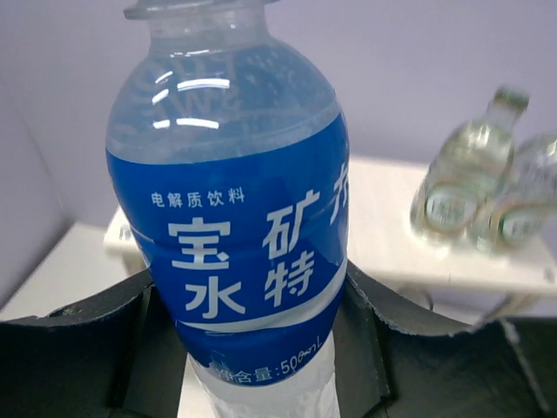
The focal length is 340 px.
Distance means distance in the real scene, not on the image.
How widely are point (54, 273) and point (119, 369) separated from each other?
0.756 meters

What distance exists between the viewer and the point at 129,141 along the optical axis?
69 millimetres

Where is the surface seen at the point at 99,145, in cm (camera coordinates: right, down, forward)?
(-32.4, -11.9, 61.7)

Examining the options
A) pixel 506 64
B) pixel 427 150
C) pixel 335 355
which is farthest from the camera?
pixel 427 150

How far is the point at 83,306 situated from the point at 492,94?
51.7cm

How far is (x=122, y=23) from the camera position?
458 mm

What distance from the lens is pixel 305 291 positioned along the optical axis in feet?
0.282

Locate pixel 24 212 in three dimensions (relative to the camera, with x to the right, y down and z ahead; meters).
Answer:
(-0.495, 0.003, 0.660)

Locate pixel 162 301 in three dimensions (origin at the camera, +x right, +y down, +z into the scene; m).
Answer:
(-0.032, 0.025, 0.094)

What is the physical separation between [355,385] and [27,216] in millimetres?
774

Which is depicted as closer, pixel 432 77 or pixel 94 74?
pixel 432 77

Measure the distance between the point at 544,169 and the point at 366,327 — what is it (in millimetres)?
331

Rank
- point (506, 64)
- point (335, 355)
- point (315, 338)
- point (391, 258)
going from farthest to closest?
point (506, 64), point (391, 258), point (335, 355), point (315, 338)

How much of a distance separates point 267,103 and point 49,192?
0.800m

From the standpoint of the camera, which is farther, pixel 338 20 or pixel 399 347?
pixel 338 20

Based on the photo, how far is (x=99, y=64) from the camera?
1.653 ft

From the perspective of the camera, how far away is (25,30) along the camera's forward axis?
48.9 cm

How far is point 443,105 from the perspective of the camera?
18.16 inches

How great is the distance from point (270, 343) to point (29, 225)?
2.530ft

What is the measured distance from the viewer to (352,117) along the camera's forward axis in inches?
19.49

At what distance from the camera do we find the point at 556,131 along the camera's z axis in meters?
0.450

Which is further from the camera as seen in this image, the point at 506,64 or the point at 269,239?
the point at 506,64

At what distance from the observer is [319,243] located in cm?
8.2
